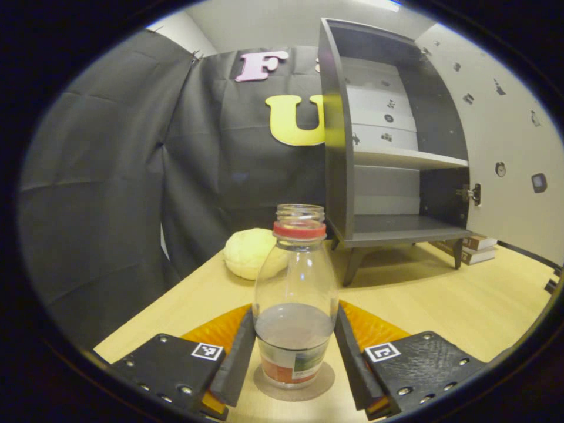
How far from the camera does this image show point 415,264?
0.452 m

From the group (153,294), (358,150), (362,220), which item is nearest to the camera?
(358,150)

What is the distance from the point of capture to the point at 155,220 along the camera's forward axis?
694mm

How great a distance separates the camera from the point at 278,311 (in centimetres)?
9.8

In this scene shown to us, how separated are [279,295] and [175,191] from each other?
0.829m

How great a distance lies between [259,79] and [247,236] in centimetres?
91.7

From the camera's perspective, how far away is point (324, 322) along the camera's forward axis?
97mm

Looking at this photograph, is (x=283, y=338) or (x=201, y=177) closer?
(x=283, y=338)

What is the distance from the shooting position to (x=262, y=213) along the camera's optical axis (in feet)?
2.596

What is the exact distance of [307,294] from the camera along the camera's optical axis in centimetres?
9.8

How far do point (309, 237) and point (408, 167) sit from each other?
608 millimetres

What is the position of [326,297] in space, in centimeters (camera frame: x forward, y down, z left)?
(10.1, 6.0, -2.6)

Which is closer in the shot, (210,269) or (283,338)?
(283,338)

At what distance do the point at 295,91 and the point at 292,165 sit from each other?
1.518ft

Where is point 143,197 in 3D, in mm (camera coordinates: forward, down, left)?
(635, -68, 591)

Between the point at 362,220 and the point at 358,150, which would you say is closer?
the point at 358,150

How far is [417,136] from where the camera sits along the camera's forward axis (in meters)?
0.551

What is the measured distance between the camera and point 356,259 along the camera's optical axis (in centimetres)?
38.2

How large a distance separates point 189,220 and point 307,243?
792mm

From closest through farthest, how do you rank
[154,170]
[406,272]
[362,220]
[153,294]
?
[406,272], [362,220], [153,294], [154,170]

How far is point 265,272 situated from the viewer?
113 mm

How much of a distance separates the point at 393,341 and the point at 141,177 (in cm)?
89.8

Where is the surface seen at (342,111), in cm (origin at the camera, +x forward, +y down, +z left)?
(32.9, -24.1, -12.4)
